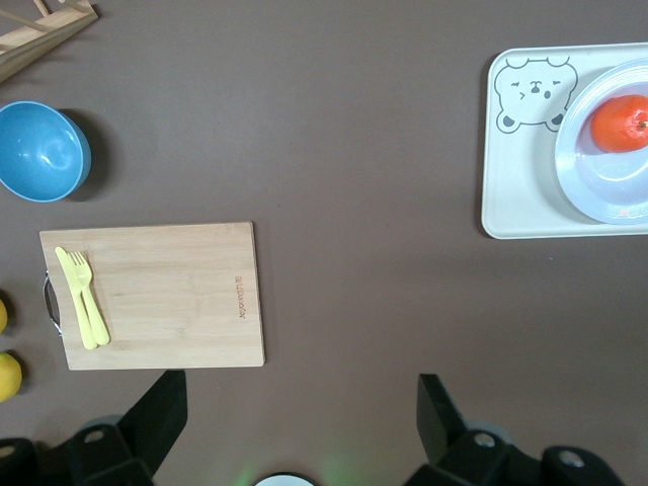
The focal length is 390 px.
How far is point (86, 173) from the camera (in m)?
0.558
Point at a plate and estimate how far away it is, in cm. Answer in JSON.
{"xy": [603, 182], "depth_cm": 57.5}
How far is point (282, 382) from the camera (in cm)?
66.1
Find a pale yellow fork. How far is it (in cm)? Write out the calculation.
Location: (82, 268)
Edges: (77, 252), (104, 344)
Span in pixels = √((104 − 77)² + (344 − 252)²) = 96 px
Actual span ≈ 15.4 cm
Distance from the camera = focal length × actual span / span in pixels = 390 × 15.4 / 96 = 62.6 cm
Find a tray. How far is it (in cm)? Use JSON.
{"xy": [524, 205], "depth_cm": 58.3}
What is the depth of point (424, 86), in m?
0.552
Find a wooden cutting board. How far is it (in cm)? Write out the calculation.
Location: (176, 291)
Edges: (57, 302), (257, 293)
Span in pixels = √((257 − 57)² + (302 − 293)²) = 200 px
Actual span ≈ 32.3 cm
Distance from the camera = focal length × actual span / span in pixels = 390 × 32.3 / 200 = 63.0 cm
